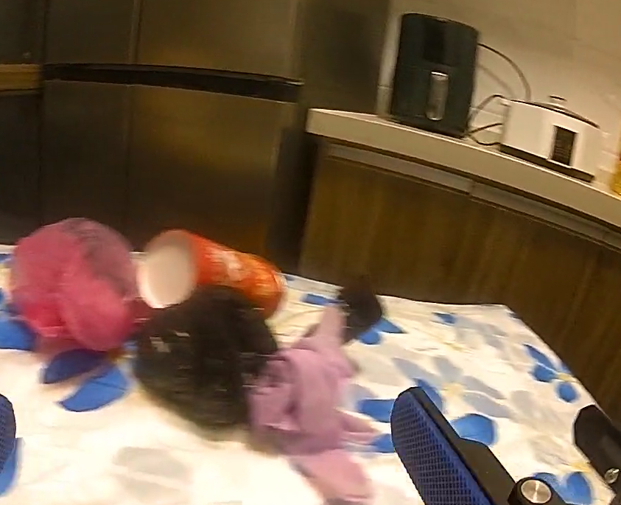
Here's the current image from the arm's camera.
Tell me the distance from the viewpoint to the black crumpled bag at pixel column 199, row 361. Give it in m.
0.233 m.
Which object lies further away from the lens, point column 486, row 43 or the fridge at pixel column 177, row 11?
Point column 486, row 43.
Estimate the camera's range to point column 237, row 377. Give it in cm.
22.7 cm.
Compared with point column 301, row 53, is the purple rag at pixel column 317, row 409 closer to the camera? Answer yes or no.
Yes.
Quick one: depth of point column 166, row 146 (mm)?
884 mm.
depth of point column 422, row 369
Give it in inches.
14.0 in.
